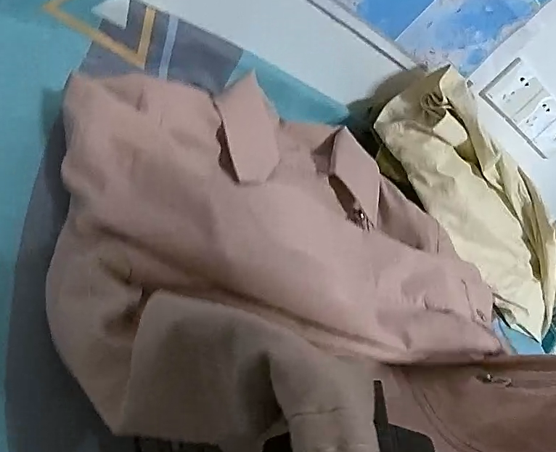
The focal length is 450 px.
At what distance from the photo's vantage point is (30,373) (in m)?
0.192

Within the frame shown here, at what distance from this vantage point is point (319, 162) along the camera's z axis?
1.598ft

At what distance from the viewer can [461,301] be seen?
0.425m

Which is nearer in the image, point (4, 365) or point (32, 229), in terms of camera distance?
point (4, 365)

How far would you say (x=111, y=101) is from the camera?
11.68 inches

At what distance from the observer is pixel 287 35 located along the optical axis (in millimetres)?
508

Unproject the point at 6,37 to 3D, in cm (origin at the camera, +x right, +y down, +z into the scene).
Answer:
(-26.6, -18.8, 34.6)

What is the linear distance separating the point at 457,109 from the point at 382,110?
98 millimetres

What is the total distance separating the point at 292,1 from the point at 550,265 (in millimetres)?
515

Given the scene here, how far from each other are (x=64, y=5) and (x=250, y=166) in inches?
11.04

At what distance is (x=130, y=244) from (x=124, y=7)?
32.0 centimetres

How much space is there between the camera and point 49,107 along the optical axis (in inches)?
12.60

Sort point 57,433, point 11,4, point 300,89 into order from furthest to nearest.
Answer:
point 300,89 > point 11,4 > point 57,433

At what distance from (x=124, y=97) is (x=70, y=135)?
0.062 metres

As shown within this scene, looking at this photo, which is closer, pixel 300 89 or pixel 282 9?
pixel 282 9

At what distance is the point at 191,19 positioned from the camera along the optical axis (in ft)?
1.538

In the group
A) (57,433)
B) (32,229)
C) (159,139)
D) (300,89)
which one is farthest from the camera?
(300,89)

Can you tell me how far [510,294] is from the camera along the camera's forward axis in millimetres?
570

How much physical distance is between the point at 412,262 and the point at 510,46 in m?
0.393

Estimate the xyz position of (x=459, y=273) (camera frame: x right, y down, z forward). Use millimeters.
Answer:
(192, 48, 444)

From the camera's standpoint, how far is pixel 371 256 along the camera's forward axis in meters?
0.396

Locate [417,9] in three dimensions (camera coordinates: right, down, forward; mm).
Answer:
(164, -282, 501)
